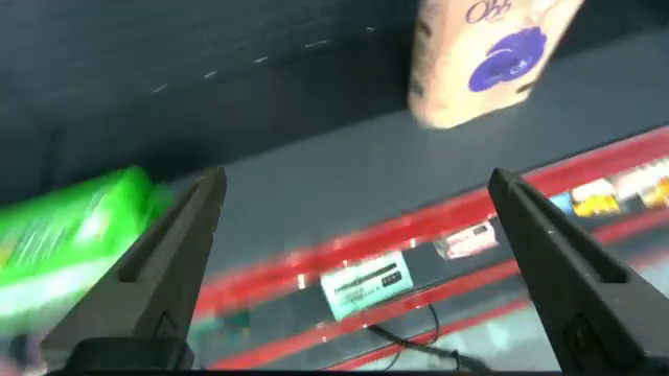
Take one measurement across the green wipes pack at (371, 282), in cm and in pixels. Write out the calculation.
True size ≈ 17.1 cm
Edge pixels: (327, 298), (407, 269)
Size in pixels = √((407 − 327)² + (298 − 269)²) = 85 px
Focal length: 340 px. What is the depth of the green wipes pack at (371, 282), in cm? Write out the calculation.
Distance = focal length × true size / size in pixels = 340 × 17.1 / 85 = 68.4 cm
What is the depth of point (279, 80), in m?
0.50
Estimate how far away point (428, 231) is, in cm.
36.4
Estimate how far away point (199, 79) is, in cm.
50.6
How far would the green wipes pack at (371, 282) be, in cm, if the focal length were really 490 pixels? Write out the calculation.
Distance = focal length × true size / size in pixels = 490 × 17.1 / 85 = 98.6 cm
